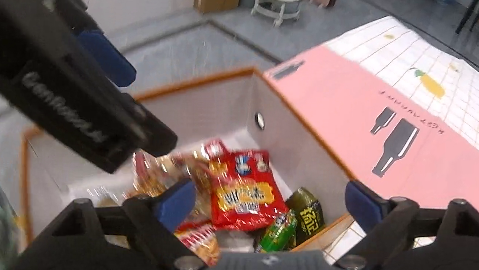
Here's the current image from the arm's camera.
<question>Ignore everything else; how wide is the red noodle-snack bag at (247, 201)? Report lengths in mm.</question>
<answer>74 mm</answer>
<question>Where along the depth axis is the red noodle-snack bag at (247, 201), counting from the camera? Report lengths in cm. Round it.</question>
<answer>29 cm</answer>
